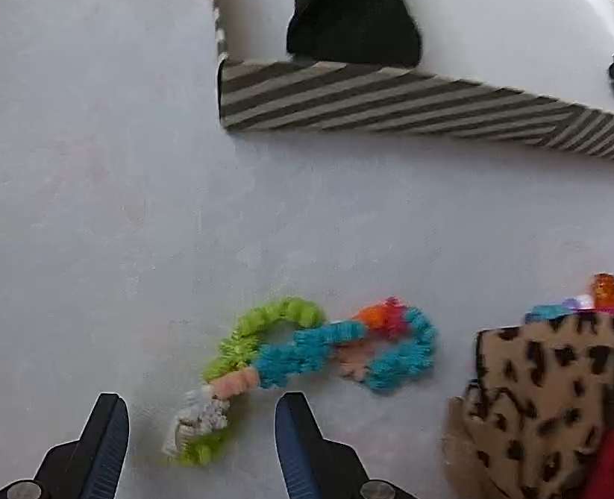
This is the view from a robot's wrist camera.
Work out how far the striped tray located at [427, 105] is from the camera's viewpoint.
16.2 centimetres.
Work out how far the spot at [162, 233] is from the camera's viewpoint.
14.6 centimetres.
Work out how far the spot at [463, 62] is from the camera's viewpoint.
20.9 centimetres.
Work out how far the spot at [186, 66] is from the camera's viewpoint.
17.4 centimetres.
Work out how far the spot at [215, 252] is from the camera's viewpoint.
14.7 centimetres.
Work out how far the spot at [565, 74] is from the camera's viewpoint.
23.2 centimetres.
